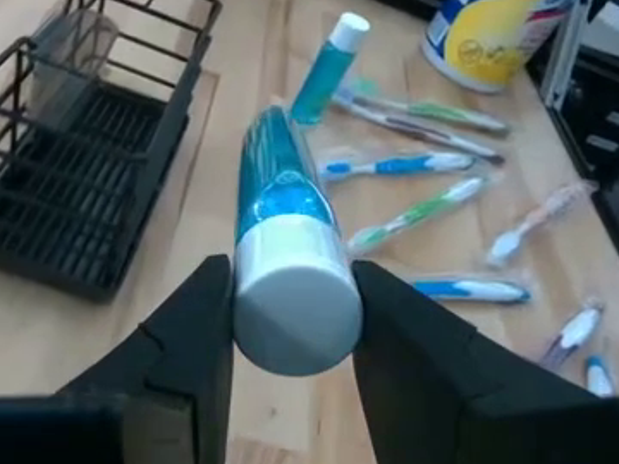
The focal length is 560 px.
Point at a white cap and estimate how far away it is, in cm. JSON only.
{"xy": [296, 298], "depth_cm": 8.9}
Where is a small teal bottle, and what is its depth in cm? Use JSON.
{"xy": [339, 50], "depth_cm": 40.3}
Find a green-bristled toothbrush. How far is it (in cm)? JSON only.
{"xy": [430, 110], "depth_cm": 50.3}
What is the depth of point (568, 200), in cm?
46.5
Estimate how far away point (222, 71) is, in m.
0.474
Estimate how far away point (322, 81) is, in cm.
42.1
